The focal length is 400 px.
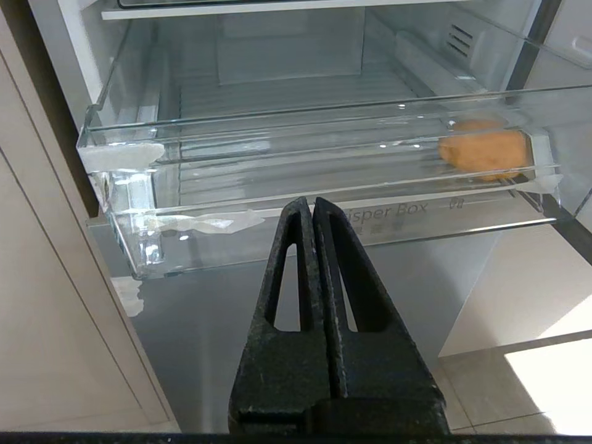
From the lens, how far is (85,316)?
744mm

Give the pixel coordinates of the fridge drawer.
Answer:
[375, 212]

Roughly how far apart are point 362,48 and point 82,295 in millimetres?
651

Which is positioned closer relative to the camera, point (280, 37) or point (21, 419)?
point (280, 37)

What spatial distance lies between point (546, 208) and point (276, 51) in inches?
16.83

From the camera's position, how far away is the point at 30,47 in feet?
1.470

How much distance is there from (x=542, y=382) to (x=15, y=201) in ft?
4.283

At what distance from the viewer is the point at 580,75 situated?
0.376 m

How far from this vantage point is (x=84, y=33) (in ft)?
1.313

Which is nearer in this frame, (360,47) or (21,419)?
(360,47)

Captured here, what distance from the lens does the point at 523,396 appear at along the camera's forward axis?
107.9 centimetres

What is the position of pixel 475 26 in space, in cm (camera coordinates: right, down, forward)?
(23.2, -25.3, 52.0)

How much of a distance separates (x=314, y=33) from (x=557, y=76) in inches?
13.65

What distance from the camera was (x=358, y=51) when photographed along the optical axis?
64.1 centimetres

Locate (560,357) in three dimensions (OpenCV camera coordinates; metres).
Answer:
(0.755, 0.389, 1.156)

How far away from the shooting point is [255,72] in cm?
62.3

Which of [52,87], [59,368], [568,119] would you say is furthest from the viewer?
[59,368]

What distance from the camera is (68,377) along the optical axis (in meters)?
0.840
